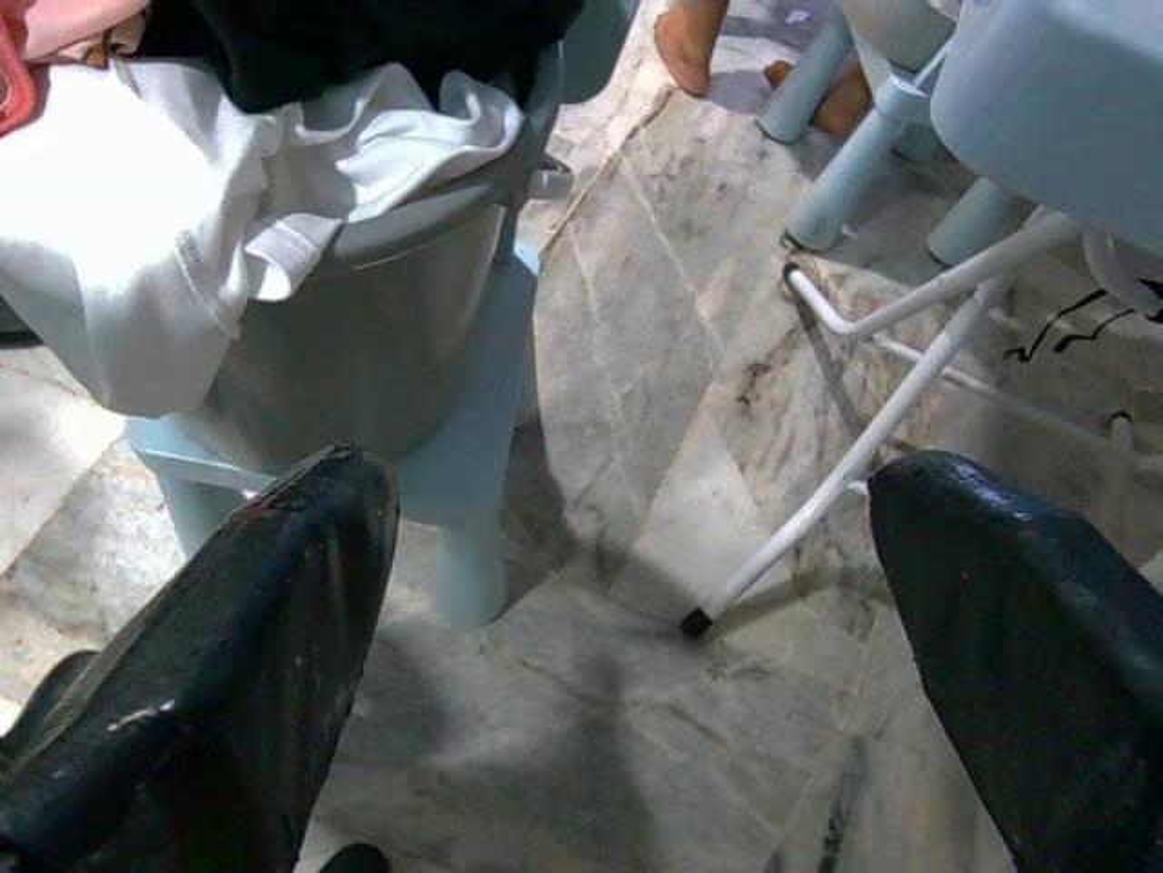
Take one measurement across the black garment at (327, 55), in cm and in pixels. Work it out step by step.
Physical size ≈ 15.4 cm
Edges: (144, 55), (536, 55)
Size in the image = 536 − 144 = 392 px
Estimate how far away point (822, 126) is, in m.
1.158
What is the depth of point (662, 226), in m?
1.040
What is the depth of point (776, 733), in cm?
79.4
